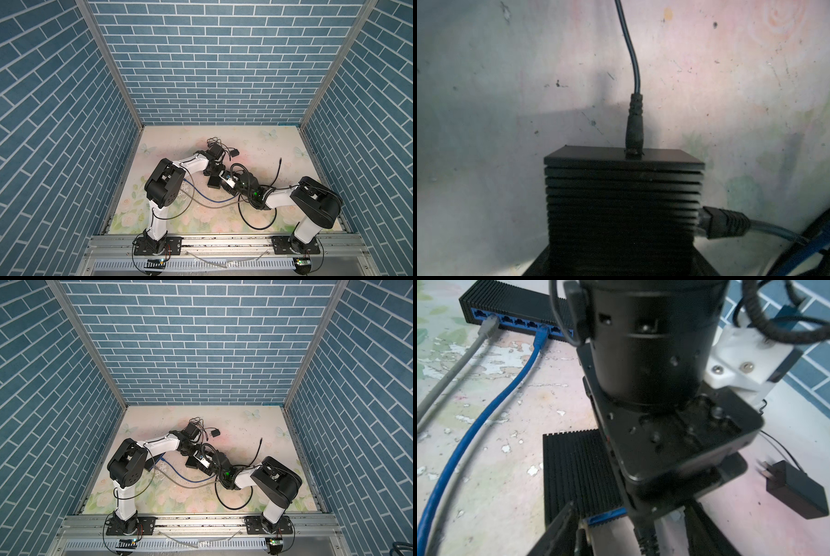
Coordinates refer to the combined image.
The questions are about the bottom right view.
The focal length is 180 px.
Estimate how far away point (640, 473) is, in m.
0.064
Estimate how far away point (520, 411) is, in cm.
18.1
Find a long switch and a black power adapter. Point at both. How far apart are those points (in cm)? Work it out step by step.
Long switch: pixel (512, 297), depth: about 24.1 cm
Black power adapter: pixel (797, 493), depth: about 19.1 cm
Gap across the image: about 40.2 cm
Depth gap = 24.1 - 19.1 = 5.0 cm
Total distance = sqrt(gap across the image^2 + depth gap^2) = sqrt(40.2^2 + 5.0^2) = 40.5 cm
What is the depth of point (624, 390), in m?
0.079
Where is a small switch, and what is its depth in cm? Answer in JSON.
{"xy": [579, 468], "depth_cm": 13.5}
